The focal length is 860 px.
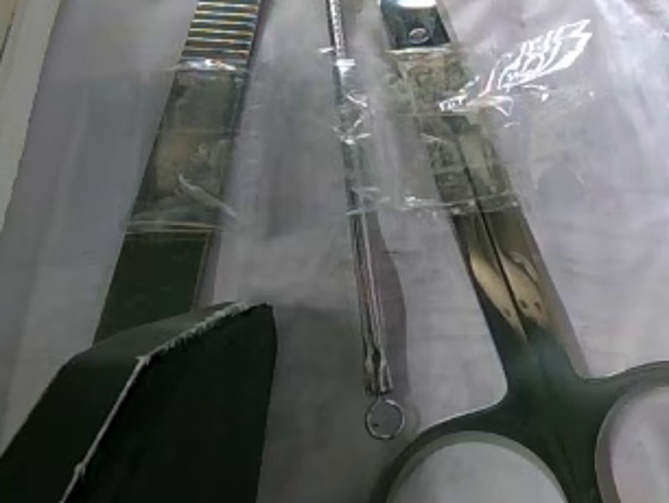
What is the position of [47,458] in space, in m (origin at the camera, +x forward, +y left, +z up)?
(0.064, 0.020, -0.015)

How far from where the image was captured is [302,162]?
0.423ft

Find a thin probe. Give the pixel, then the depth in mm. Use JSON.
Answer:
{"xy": [355, 195], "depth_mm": 124}

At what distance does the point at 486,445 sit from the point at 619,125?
0.182 ft

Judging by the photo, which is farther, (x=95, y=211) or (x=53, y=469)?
(x=95, y=211)

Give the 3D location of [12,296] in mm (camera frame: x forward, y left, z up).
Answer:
(122, 42, -6)

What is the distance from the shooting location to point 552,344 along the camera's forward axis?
0.104 meters

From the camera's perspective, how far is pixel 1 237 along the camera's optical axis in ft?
0.423

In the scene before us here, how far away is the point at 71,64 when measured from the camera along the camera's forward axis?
0.484 ft

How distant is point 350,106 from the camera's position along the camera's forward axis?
0.135 meters

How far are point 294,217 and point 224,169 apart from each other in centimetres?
1.4

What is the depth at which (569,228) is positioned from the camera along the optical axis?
0.377ft

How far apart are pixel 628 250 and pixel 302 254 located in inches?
1.72

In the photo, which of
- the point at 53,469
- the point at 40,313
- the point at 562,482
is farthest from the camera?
the point at 40,313

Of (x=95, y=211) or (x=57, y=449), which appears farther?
(x=95, y=211)

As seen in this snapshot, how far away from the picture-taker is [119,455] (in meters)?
0.066

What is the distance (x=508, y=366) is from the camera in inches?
4.08
